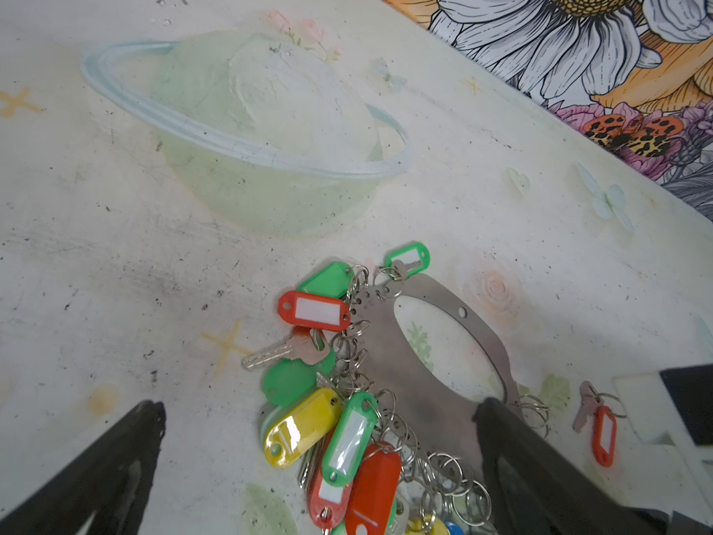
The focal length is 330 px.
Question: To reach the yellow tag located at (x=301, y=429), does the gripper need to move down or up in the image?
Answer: Down

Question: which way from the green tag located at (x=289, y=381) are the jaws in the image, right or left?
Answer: Right

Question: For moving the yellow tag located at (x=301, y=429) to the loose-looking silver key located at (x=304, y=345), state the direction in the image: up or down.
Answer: Up

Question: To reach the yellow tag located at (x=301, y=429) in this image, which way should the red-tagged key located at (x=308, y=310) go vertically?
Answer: Down

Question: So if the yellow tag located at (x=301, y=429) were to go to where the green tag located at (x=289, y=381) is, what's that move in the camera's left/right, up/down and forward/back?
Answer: Left by 0.8 centimetres, then up by 1.9 centimetres, then forward by 1.5 centimetres

